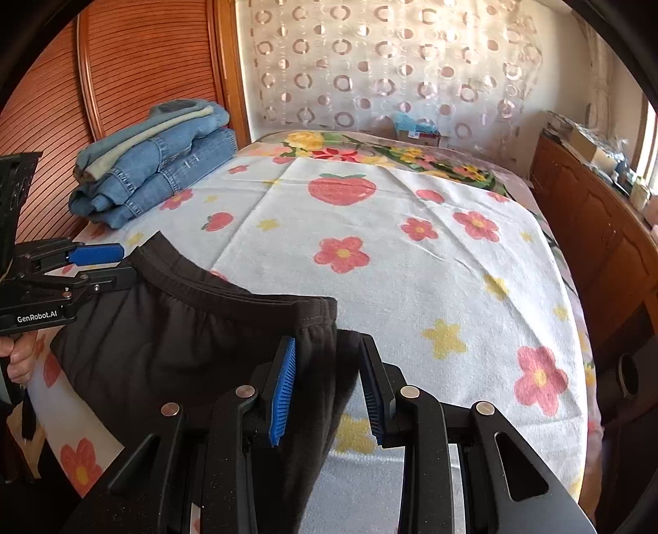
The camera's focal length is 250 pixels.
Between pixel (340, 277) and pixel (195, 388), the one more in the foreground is pixel (195, 388).
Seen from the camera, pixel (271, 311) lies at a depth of 14.8cm.
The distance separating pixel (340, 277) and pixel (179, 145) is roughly 30.8cm.
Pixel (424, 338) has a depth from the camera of 16.1cm.
